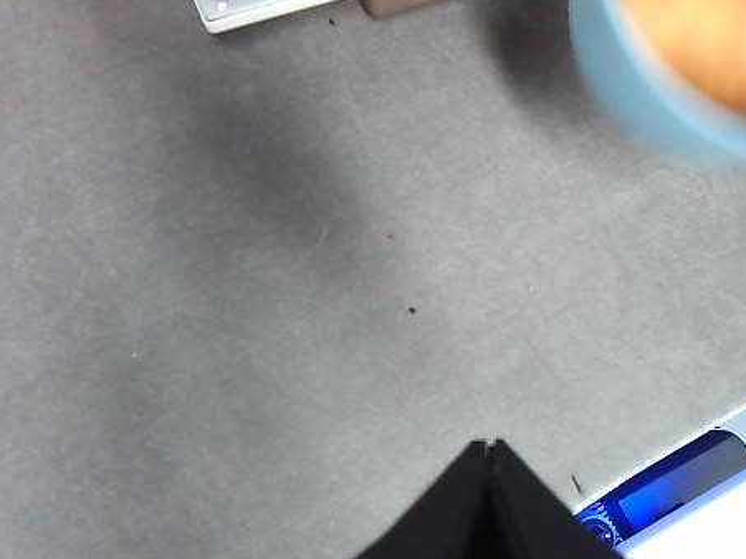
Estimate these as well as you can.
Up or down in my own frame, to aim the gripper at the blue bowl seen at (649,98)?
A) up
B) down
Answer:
A
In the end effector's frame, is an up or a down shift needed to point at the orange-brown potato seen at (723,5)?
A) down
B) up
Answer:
B
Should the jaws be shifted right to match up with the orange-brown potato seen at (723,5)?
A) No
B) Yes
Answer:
B
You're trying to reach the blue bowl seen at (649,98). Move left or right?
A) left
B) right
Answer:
B
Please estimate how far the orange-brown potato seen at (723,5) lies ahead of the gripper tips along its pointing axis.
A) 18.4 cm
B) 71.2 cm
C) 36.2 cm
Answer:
A
